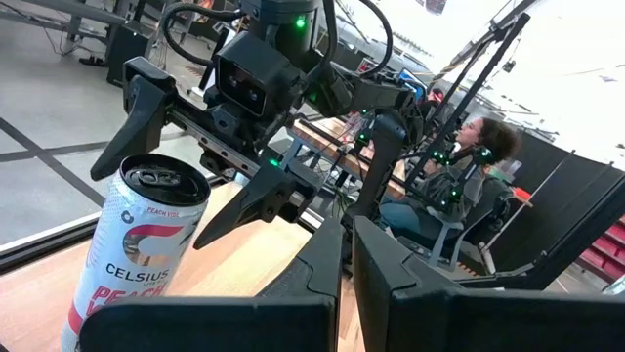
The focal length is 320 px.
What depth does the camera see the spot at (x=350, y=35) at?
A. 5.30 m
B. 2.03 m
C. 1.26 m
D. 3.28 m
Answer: A.
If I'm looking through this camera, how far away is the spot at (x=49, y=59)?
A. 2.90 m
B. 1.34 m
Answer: A.
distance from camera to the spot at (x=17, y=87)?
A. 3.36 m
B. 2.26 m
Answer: B.
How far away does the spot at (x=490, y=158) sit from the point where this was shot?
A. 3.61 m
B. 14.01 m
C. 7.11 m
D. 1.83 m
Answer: D.
